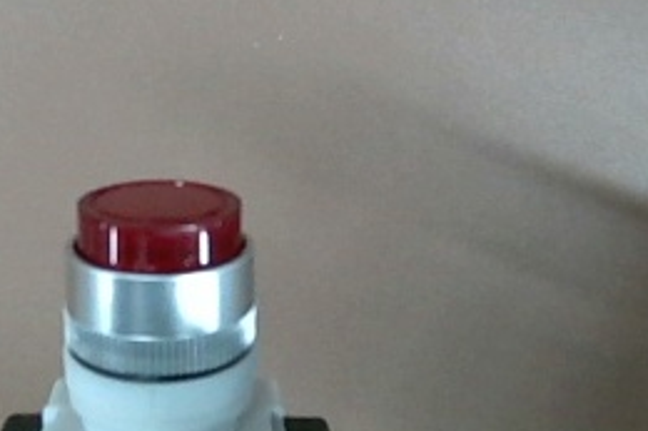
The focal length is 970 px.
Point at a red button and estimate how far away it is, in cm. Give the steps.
Position in the image: (153, 227)
Edge pixels: (78, 226), (240, 226)
Apparent size = 240 − 78 = 162 px
True size ≈ 2.2 cm
Distance from the camera = focal length × true size ÷ apparent size = 970 × 2.2 ÷ 162 = 13.2 cm
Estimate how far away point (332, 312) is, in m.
0.399
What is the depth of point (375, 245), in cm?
39.5
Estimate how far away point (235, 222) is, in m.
0.137
